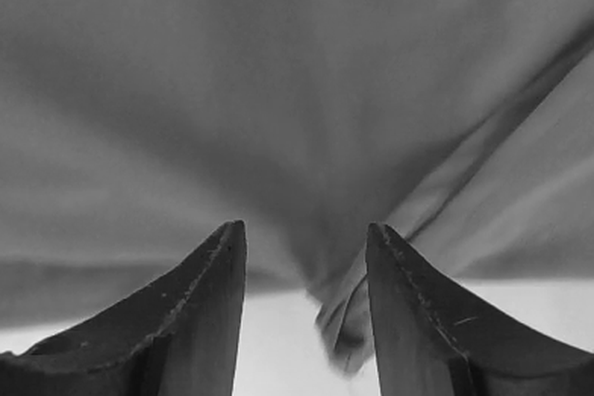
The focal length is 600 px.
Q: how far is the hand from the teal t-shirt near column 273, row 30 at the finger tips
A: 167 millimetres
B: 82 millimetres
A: B
